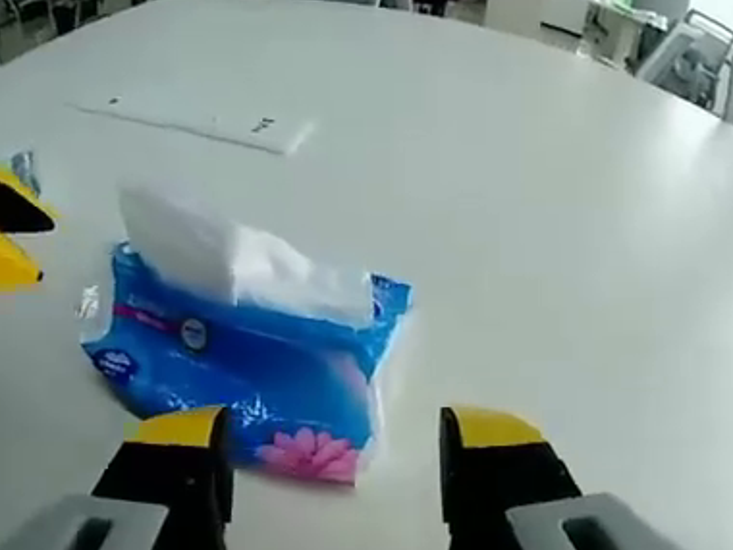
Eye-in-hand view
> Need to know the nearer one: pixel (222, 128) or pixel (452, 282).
Pixel (452, 282) is closer to the camera.
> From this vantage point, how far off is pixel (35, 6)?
Estimated at 307.2 centimeters.
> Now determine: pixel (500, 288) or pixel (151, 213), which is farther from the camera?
Pixel (500, 288) is deeper.
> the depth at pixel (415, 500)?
Around 15.7 centimeters.
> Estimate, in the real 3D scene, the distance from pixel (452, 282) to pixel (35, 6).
Roughly 609.7 centimeters in a straight line.
